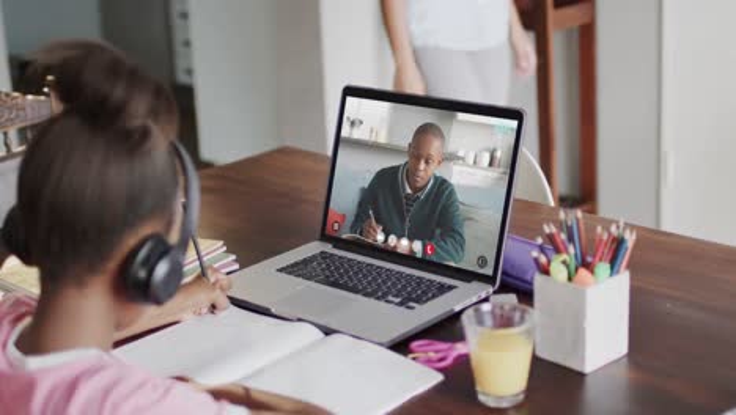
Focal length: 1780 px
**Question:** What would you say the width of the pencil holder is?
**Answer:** 0.1 m

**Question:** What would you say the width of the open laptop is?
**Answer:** 0.4 m

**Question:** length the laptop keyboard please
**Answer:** 0.2 m

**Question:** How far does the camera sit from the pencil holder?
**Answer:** 2.1 m

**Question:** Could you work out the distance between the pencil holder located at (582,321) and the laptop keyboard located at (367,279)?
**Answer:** 0.4 m

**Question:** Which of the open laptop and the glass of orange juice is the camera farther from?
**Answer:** the open laptop

